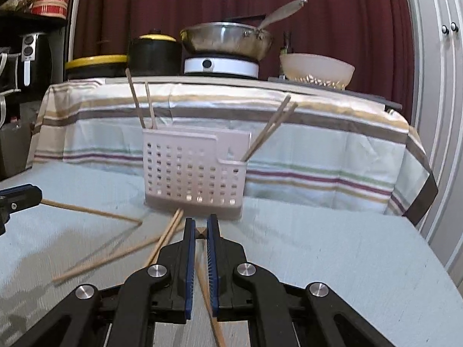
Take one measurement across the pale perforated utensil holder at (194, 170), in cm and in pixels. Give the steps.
True span ≈ 18.0 cm
Edges: (143, 167), (245, 175)
Span in the image = √((245 - 143)² + (175 - 167)²) = 102 px
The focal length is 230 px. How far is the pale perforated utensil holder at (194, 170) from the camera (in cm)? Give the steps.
Depth = focal length · true span / span in the image = 230 · 18.0 / 102 = 40.6 cm
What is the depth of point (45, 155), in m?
0.765
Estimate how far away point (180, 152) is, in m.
0.381
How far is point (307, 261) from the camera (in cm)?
29.1
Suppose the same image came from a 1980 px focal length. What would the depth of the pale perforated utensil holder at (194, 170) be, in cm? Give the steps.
Depth = focal length · true span / span in the image = 1980 · 18.0 / 102 = 349.4 cm
